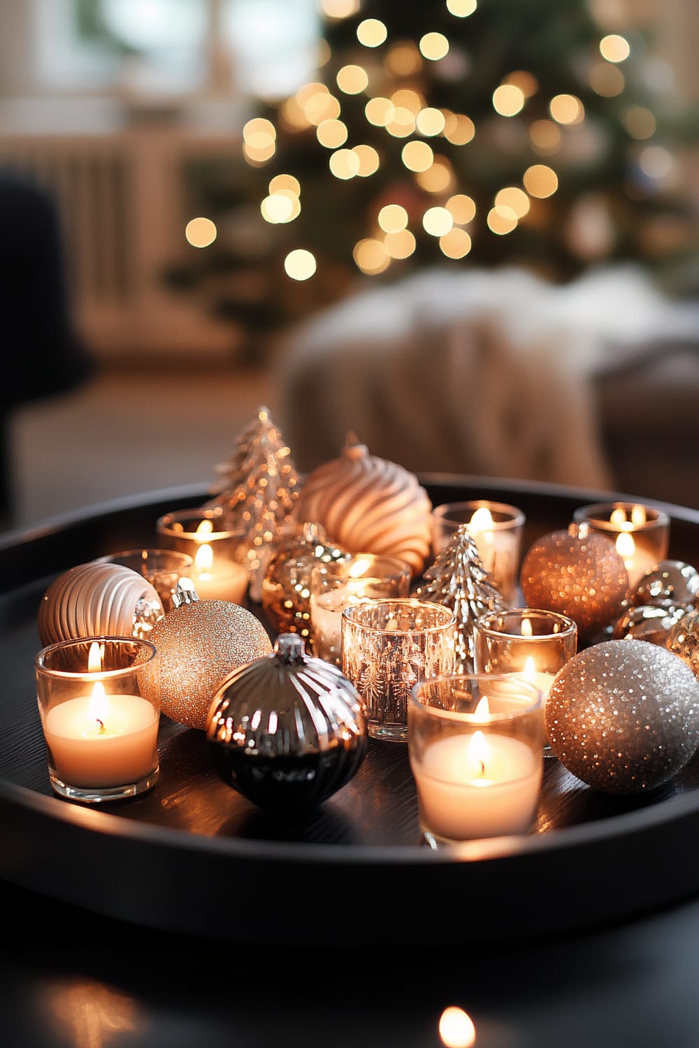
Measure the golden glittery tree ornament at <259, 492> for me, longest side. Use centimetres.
11 cm
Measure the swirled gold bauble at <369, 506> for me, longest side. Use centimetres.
7 cm
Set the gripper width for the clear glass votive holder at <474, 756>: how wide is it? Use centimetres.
5 cm
